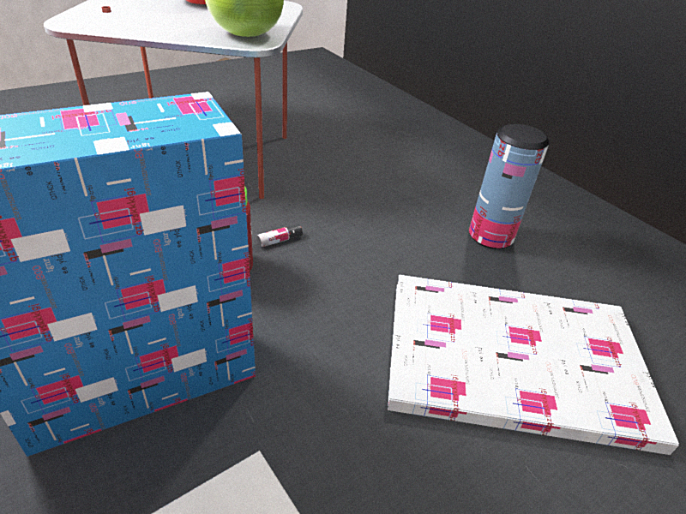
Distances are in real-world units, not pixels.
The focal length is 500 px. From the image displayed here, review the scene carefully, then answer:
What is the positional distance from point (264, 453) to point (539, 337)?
0.264 meters

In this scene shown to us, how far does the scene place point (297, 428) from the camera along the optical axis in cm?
38.7

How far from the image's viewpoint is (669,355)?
1.556ft

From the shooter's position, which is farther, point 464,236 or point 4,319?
point 464,236

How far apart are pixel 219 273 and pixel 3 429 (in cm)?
20.4

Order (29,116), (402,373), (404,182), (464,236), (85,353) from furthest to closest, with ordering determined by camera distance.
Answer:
(404,182) → (464,236) → (402,373) → (85,353) → (29,116)

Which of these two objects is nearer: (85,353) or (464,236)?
(85,353)

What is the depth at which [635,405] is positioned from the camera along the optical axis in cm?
40.9

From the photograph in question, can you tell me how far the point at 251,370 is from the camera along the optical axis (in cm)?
41.4

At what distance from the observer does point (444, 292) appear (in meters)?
0.498

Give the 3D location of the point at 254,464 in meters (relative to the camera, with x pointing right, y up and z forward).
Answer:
(-0.053, -0.123, 0.299)

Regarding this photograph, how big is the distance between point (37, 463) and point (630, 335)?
50.1 centimetres

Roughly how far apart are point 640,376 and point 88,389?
43.9cm

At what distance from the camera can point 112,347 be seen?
33.1 centimetres

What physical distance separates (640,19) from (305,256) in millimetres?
527

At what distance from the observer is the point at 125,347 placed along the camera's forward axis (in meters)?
0.336

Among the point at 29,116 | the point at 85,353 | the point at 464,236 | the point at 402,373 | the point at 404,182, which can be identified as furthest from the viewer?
the point at 404,182

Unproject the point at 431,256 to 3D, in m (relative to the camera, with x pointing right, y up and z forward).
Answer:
(0.100, 0.000, 0.565)

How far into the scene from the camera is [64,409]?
1.129 feet

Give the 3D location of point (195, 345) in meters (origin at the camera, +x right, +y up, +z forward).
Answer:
(-0.107, -0.064, 0.366)

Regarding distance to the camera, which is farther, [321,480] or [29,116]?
[321,480]

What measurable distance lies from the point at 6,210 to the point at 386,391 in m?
0.297

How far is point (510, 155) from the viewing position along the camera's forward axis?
0.510 m
